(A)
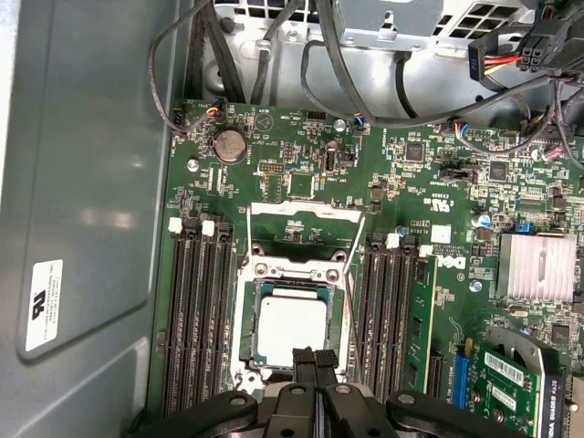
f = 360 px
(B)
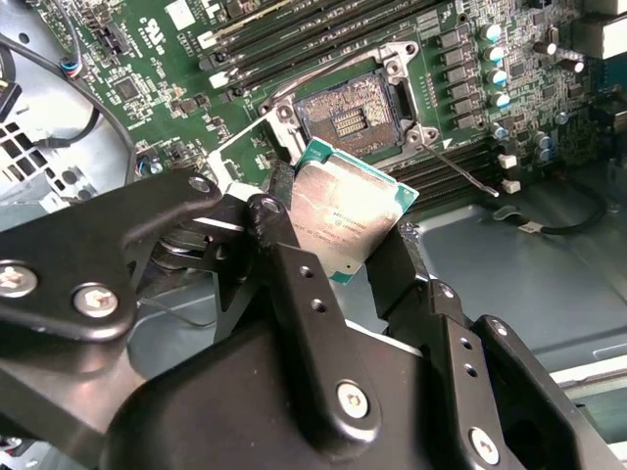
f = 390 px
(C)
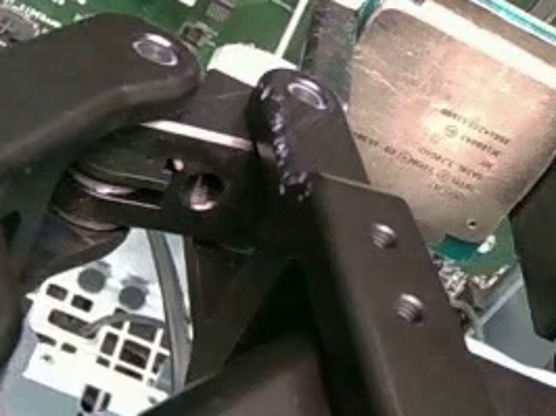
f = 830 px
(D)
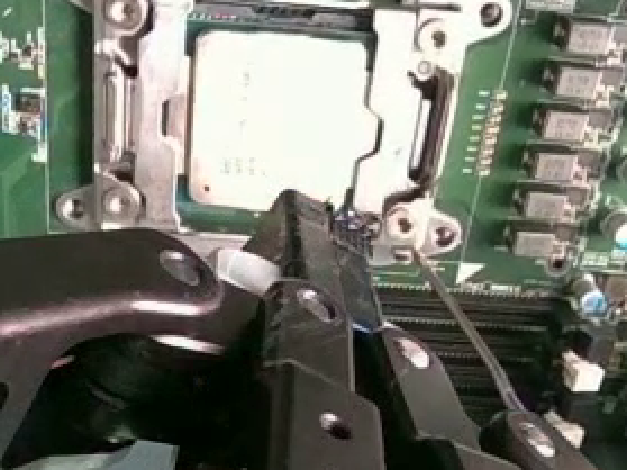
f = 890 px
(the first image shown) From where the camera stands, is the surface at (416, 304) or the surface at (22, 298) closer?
surface at (22, 298)
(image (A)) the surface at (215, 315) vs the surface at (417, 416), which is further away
surface at (215, 315)
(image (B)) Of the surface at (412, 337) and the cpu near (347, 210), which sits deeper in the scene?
cpu near (347, 210)
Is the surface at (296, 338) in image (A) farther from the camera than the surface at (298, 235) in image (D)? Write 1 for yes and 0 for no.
1
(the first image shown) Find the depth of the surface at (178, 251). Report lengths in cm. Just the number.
23.3
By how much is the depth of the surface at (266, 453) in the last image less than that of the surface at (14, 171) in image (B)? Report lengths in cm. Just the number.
15.8
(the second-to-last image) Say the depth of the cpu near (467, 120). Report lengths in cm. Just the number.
13.9
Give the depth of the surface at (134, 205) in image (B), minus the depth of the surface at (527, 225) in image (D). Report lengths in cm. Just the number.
-14.2
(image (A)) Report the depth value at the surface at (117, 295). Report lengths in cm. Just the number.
18.6
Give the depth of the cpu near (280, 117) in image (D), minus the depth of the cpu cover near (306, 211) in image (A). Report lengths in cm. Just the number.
-3.2
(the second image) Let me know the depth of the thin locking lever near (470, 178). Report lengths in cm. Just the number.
27.0
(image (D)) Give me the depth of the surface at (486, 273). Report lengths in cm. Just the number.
23.8
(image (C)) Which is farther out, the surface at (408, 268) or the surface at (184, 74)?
surface at (184, 74)
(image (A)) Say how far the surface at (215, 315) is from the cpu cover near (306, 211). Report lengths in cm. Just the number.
9.0
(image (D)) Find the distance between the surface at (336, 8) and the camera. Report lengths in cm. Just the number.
20.2
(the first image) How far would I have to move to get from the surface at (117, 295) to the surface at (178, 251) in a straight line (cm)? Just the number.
5.3
